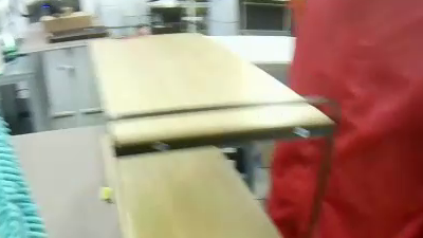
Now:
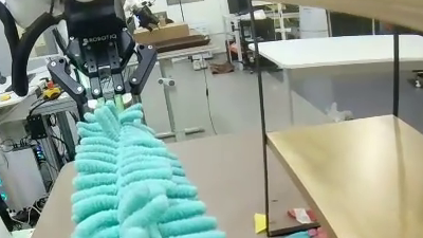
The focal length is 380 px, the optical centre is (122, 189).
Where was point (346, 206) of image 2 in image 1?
[126, 183]
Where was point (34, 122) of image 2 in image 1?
out of view
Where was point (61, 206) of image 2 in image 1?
out of view
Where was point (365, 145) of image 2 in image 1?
hidden
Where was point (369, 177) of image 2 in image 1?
[150, 166]
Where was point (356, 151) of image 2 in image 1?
hidden
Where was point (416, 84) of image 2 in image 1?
hidden
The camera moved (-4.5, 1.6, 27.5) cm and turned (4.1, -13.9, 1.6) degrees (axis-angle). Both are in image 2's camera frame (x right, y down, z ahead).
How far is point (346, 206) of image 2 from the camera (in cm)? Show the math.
Match in image 1: (126, 183)
Lens distortion: too large to triangulate
Depth by eye ≈ 28.5 cm
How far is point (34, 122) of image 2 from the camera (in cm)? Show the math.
Match in image 1: out of view, so can't triangulate
Depth by eye ≈ 220.9 cm
